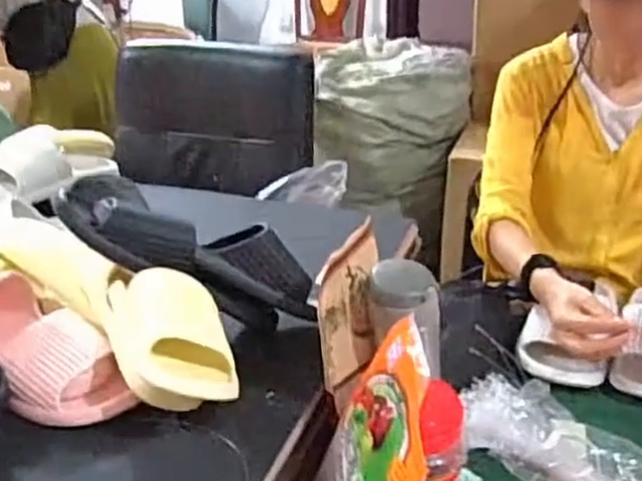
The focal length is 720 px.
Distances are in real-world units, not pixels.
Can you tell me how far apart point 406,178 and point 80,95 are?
0.979m

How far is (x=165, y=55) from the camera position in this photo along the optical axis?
1640 millimetres

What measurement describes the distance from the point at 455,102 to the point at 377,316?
66.80 inches

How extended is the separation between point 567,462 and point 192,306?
1.337 feet

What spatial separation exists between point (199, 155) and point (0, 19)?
67.7cm

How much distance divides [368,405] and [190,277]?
22.5cm

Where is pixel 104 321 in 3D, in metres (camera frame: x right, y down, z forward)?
(-0.212, 0.081, 0.696)

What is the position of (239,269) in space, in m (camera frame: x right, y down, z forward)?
(-0.083, 0.032, 0.734)

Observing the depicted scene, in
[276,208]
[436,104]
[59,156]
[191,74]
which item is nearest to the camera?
[59,156]

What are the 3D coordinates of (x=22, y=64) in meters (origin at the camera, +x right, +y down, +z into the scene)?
(-0.780, -0.453, 1.906)

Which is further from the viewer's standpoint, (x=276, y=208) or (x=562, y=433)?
(x=276, y=208)

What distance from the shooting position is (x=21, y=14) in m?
1.842

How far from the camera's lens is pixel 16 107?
2696mm

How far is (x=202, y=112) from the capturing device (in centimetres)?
166.0

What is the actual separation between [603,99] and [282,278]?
64.9 cm

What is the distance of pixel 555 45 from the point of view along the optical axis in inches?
45.35

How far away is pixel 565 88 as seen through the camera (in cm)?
113.1

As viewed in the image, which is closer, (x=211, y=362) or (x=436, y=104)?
(x=211, y=362)

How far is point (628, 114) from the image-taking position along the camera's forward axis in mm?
1119

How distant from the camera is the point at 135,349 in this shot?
0.639 metres

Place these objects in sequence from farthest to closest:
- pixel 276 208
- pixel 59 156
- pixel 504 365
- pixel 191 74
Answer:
pixel 191 74 > pixel 276 208 > pixel 59 156 > pixel 504 365

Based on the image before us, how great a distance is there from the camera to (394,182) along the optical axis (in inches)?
89.78

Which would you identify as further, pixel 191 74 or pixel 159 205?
pixel 191 74
